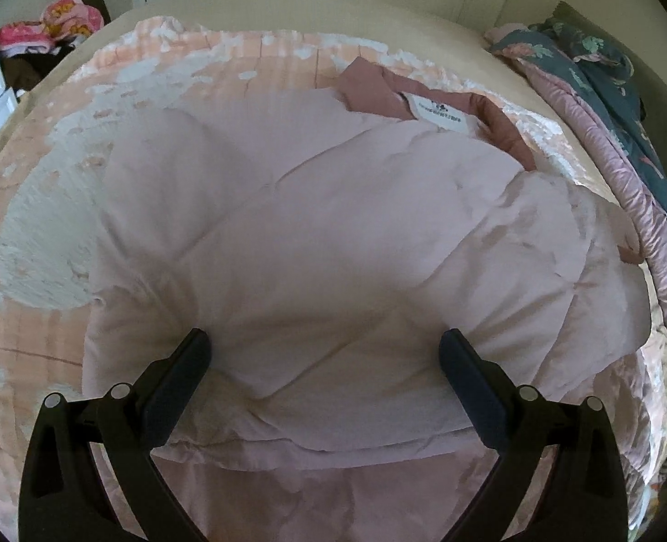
> Using depth, how far is the spot at pixel column 513, row 74 from the pale pink quilted jacket at column 324, row 249?
Roughly 107.5 centimetres.
> What is the Euclidean distance between the spot at pixel column 109, row 172 and the spot at pixel column 122, row 69?
That's roughly 29.7 centimetres.
> What's the distance from my viewpoint to the pale pink quilted jacket at column 324, row 249?
That's 11.5 centimetres.
> If you measured from the camera, would the spot at pixel column 160, row 98 or the spot at pixel column 250, row 71 be closer?
The spot at pixel column 160, row 98 sits closer.
> Estimate how far from the lens the spot at pixel column 357, row 440 is.
It's 9.5 centimetres away.
> Please compare the spot at pixel column 122, row 69 and the spot at pixel column 513, row 74 and say which is nearer to the camera.
I'd say the spot at pixel column 122, row 69.
> Find the distance between the spot at pixel column 558, row 275 and the spot at pixel column 357, row 440.
It comes to 13.5 centimetres.
> Determine whether the spot at pixel column 558, row 275 is located at a distance greater than 20 centimetres from the camera. Reply YES or NO.
NO
